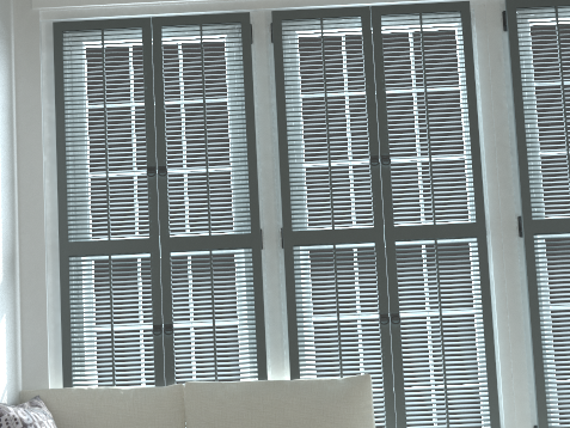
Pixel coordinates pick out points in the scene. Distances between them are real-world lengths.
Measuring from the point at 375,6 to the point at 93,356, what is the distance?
193 centimetres

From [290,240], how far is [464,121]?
91cm

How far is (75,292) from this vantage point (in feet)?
15.0

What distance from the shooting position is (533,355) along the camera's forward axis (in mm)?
4513

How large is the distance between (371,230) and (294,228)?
325 mm

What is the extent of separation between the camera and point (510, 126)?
4.63m

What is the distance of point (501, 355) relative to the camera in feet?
15.0

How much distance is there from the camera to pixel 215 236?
4516mm

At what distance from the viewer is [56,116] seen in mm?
4535

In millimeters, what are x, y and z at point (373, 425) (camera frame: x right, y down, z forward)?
(358, 857, 4387)

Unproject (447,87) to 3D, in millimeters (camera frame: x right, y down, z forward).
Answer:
(712, -555, 4659)

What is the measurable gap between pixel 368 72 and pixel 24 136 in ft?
4.98

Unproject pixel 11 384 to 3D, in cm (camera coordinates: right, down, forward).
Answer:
(-111, 69, 429)

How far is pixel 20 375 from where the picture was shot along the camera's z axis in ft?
14.6

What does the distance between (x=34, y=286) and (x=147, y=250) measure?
511 millimetres

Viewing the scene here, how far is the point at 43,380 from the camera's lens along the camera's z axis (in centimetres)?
449

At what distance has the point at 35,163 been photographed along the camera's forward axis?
14.9 ft

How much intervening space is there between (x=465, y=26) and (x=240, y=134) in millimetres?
1081
